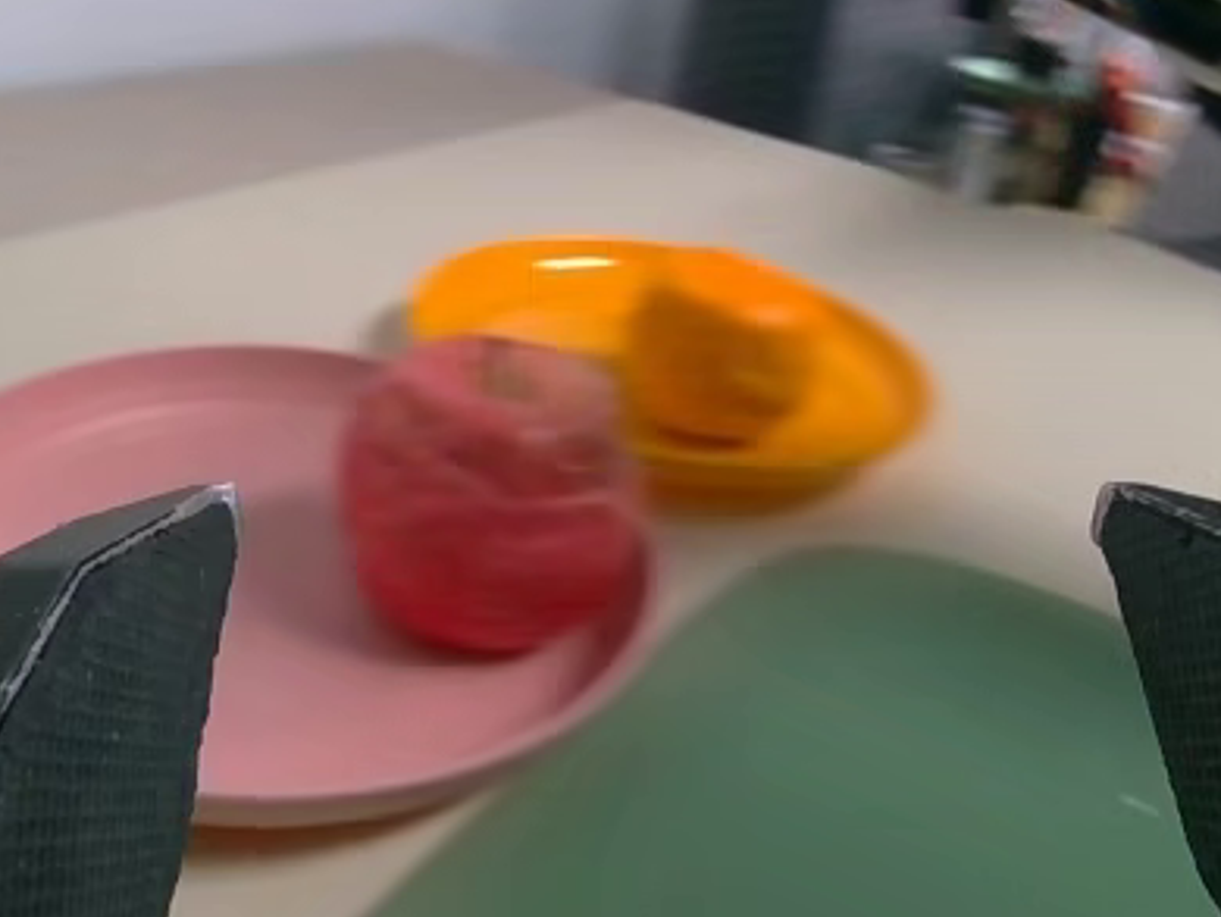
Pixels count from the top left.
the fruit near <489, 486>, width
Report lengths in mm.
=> 71 millimetres
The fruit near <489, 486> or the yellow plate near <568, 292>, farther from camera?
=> The yellow plate
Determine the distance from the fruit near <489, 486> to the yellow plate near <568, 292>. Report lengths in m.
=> 0.247 metres
